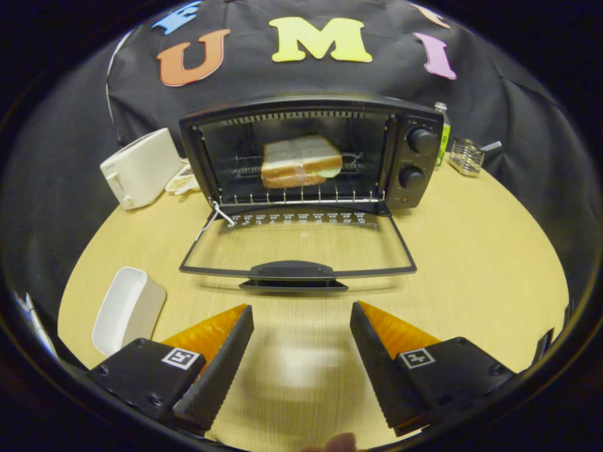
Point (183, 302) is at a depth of twenty-one centimetres.
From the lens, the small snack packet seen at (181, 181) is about forty-three centimetres away.
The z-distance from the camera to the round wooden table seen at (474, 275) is nineteen centimetres.
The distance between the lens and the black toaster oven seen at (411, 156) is twenty-two centimetres.
